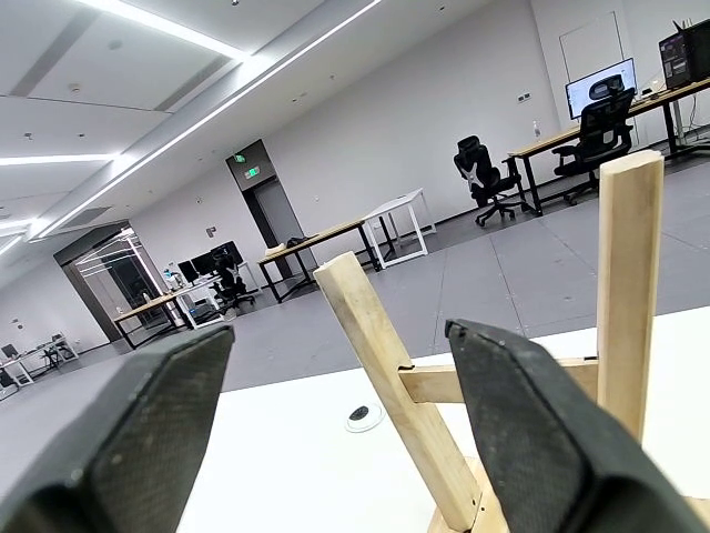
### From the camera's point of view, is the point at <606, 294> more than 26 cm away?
no

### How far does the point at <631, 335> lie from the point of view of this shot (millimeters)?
145 mm

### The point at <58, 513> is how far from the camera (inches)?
2 in

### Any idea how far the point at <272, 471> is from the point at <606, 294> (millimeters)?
392 mm

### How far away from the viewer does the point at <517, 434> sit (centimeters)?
7 cm

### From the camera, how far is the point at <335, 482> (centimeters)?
35 cm

